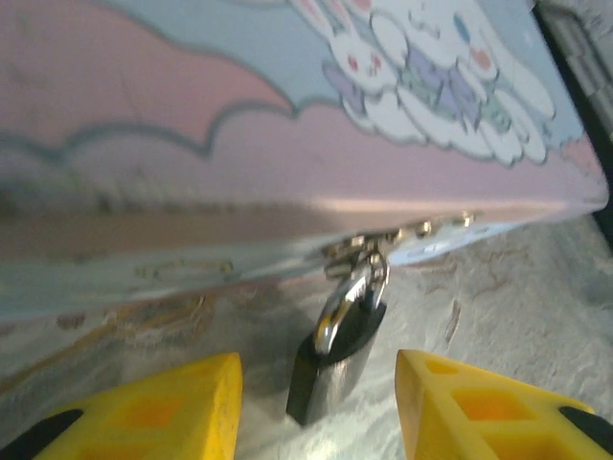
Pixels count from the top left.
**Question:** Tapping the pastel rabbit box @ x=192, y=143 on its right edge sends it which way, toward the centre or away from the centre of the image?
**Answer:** away from the centre

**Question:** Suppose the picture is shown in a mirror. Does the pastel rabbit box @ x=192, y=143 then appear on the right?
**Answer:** yes

